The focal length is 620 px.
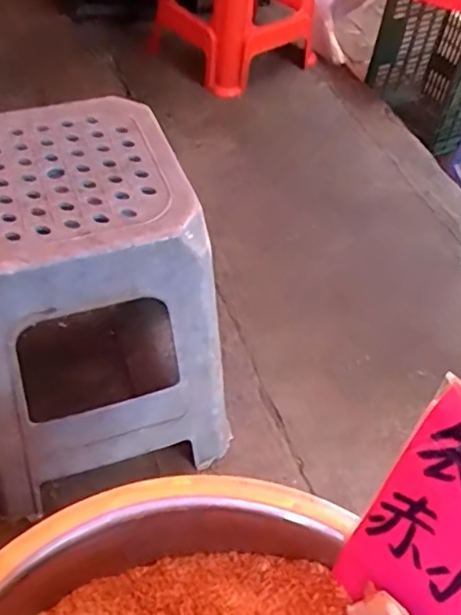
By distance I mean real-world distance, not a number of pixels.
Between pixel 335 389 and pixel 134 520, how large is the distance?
639 mm

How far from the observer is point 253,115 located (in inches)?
58.39

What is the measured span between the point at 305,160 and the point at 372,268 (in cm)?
33.7

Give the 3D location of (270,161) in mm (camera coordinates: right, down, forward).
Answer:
(89, -330, 1407)

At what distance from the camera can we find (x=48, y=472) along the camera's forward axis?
801 millimetres

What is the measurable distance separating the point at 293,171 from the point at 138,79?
1.398 ft

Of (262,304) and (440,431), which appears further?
(262,304)

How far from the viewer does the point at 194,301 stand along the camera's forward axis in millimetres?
698

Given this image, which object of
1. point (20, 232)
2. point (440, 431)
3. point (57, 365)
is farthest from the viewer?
point (57, 365)

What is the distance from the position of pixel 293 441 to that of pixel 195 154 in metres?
0.704

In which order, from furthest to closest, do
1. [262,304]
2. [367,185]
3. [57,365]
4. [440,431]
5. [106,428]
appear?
[367,185]
[262,304]
[57,365]
[106,428]
[440,431]

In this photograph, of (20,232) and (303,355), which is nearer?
(20,232)

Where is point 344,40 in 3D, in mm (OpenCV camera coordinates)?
(367, -860, 2014)

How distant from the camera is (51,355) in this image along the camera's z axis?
101.1cm

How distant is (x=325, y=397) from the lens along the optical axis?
103.7 cm

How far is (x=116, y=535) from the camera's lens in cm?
45.8

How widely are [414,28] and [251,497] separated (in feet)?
5.387

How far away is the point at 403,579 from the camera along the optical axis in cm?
40.4

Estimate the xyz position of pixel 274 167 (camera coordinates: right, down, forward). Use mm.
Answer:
(99, -316, 1401)

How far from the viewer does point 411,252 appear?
1262 mm

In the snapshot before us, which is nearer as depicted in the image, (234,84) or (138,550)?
(138,550)

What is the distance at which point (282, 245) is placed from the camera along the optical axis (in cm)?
127.3

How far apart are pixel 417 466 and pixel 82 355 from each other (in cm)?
73.6
